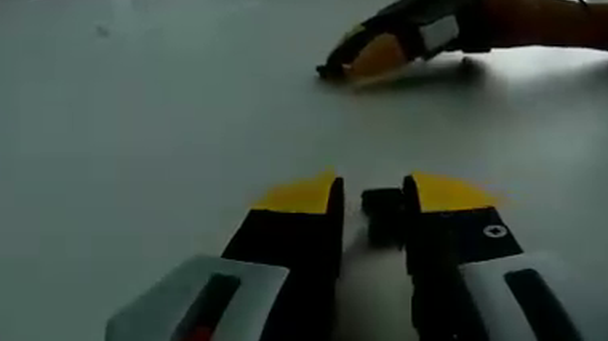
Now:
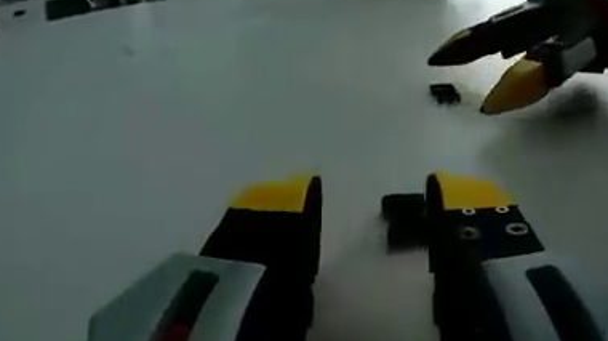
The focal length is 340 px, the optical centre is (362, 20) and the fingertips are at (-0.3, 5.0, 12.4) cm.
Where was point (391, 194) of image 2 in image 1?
[370, 189]
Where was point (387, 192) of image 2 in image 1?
[367, 187]
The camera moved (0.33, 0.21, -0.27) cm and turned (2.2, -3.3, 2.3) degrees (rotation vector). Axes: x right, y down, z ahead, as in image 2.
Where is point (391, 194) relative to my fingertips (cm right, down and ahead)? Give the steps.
Match in image 1: (370, 189)
Lens distortion: too large to triangulate
Depth ≈ 13.9 cm
Right of the camera ≈ 1.3 cm
Down from the camera ≈ 7.9 cm
Offset = (right, down, depth) - fingertips = (1.3, 7.9, 13.9) - (-0.3, 5.0, 12.4) = (1.6, 2.9, 1.5) cm
Between the fingers? no
